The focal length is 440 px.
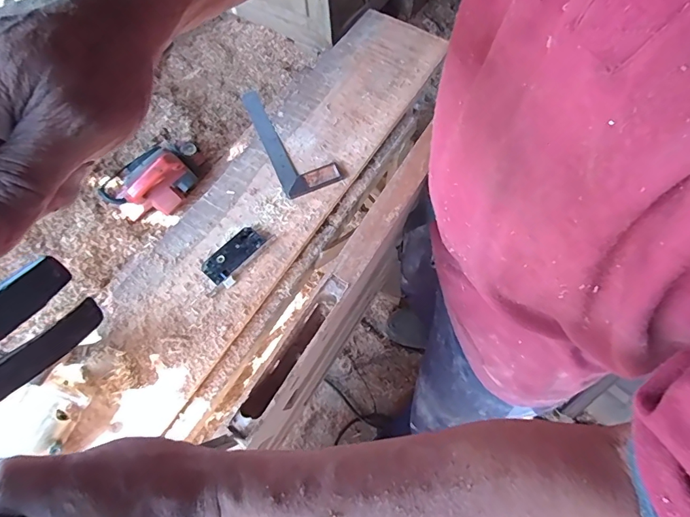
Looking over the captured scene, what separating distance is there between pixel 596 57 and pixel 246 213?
75.0 centimetres

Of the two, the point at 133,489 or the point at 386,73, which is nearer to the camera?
the point at 133,489

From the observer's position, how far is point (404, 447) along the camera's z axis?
0.251m

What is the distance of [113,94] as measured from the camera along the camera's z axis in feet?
0.527

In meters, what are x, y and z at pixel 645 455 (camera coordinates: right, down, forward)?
(0.140, 0.091, 0.211)

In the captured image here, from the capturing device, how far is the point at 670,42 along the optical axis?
169 millimetres

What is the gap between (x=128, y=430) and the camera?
0.733 m

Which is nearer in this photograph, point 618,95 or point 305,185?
point 618,95

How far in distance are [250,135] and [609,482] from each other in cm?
126.1

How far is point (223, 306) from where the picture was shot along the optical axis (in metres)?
0.812

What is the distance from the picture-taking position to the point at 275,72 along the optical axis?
1.498 metres

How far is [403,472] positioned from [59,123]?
222mm

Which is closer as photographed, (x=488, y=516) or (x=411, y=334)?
(x=488, y=516)

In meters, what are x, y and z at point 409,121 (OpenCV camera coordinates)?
(0.147, -0.317, 0.996)

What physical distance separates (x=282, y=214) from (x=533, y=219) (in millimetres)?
648

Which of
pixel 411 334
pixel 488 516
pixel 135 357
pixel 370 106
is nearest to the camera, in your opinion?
pixel 488 516

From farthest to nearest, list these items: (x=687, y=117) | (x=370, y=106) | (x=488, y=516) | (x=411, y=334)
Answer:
(x=411, y=334), (x=370, y=106), (x=488, y=516), (x=687, y=117)

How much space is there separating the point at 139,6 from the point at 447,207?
0.286 metres

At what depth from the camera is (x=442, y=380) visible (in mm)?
676

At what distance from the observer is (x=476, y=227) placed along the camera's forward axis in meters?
0.346

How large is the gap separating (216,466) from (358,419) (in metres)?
1.032

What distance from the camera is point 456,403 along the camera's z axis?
64.1 cm

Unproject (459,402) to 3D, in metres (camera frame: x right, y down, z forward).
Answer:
(0.161, 0.201, 0.632)
